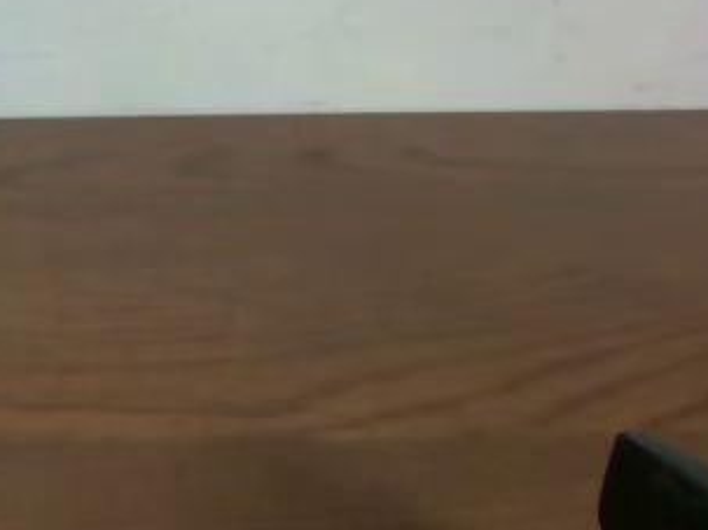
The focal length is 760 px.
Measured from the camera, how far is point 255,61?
58.5 centimetres

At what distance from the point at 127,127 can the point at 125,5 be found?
0.299ft

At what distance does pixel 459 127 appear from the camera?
0.609m

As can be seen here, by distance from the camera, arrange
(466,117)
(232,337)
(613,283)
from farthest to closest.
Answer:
(466,117) > (613,283) > (232,337)

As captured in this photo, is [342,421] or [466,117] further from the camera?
[466,117]

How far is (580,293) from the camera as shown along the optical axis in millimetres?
433

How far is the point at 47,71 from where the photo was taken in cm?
55.5

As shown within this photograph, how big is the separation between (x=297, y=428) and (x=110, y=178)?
0.835ft

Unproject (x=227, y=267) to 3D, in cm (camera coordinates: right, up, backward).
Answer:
(-7.1, -0.1, -42.0)

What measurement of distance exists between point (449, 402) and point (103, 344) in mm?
163

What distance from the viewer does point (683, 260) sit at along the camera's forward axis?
471 mm

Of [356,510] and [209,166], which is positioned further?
[209,166]

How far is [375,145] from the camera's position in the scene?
569 millimetres

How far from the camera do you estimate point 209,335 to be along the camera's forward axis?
14.63 inches

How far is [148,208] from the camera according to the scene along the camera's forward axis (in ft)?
1.532

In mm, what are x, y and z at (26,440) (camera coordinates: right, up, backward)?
(-137, -74, -302)

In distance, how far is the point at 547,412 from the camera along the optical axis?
13.89 inches

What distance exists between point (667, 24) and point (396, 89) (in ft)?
0.693

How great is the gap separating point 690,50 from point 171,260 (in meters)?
0.461

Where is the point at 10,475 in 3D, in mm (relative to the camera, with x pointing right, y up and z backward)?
(-136, -85, -286)

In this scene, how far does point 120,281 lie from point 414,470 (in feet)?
0.612

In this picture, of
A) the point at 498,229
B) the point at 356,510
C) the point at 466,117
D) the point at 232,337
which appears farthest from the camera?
the point at 466,117

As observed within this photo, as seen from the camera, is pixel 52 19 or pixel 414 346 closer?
pixel 414 346
